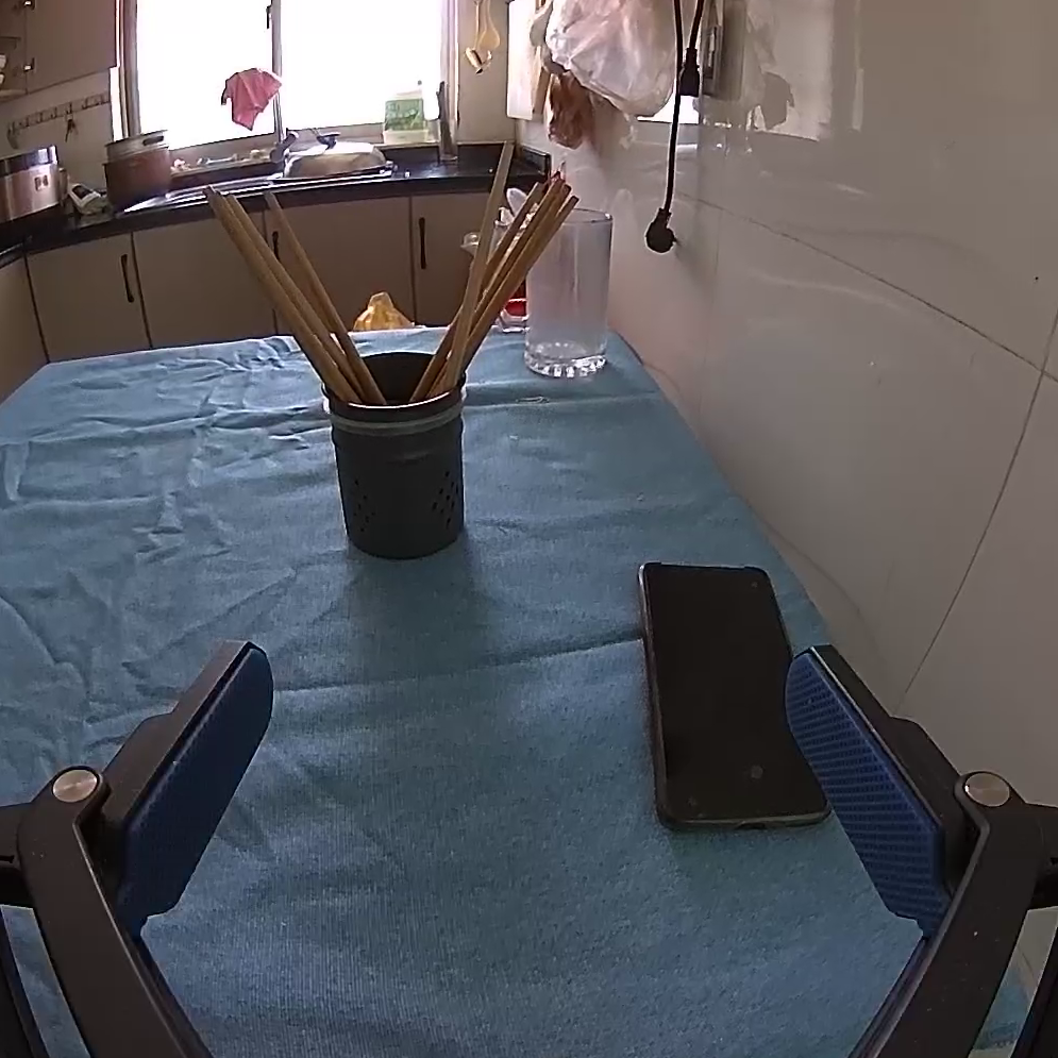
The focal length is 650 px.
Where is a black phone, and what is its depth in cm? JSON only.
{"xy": [726, 757], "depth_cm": 25.0}
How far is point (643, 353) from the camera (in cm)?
96.4
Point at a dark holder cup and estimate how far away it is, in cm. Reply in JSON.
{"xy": [395, 454], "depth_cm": 34.2}
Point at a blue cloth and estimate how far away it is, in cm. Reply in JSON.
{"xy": [436, 896], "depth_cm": 20.2}
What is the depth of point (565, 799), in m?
0.243
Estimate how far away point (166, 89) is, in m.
1.705
